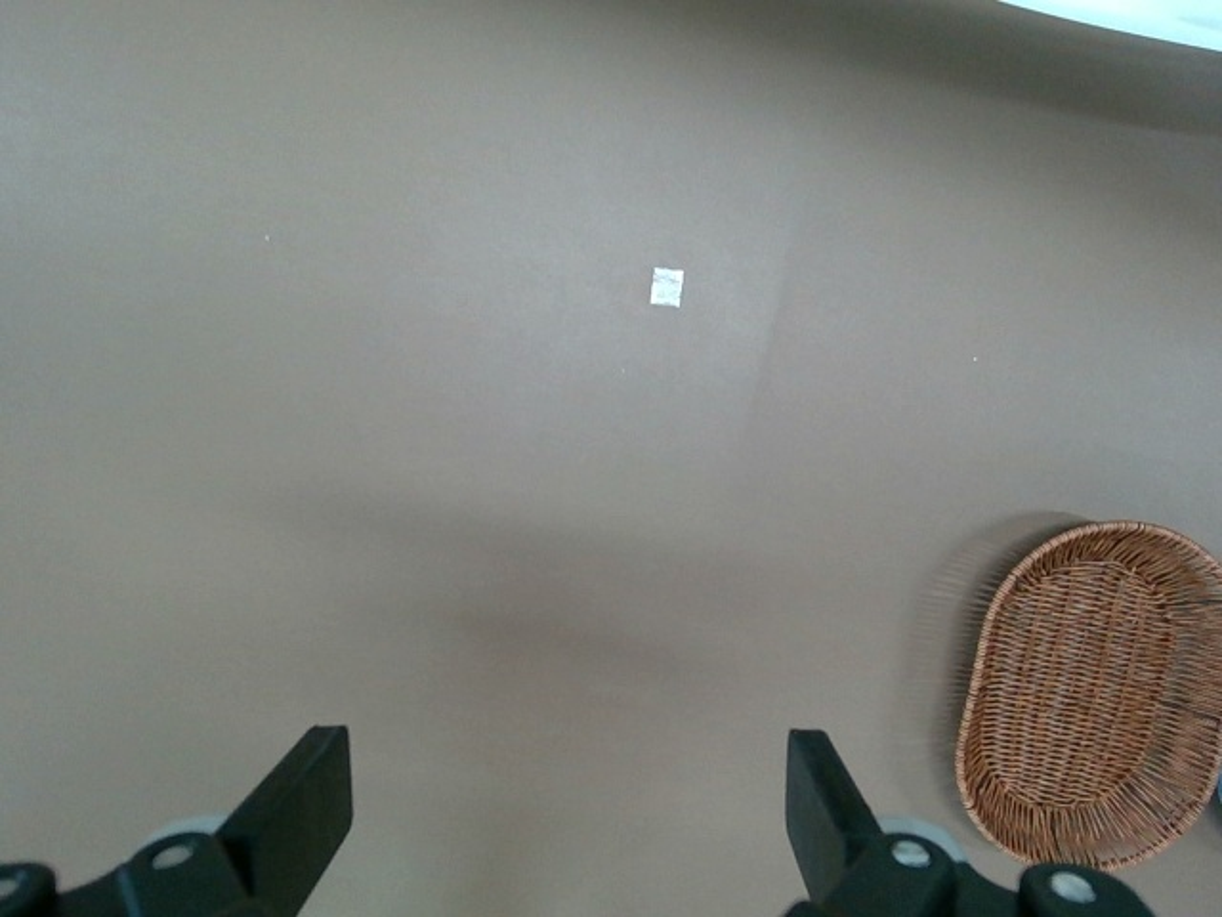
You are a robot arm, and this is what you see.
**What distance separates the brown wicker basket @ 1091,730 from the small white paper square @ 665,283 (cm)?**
53.1

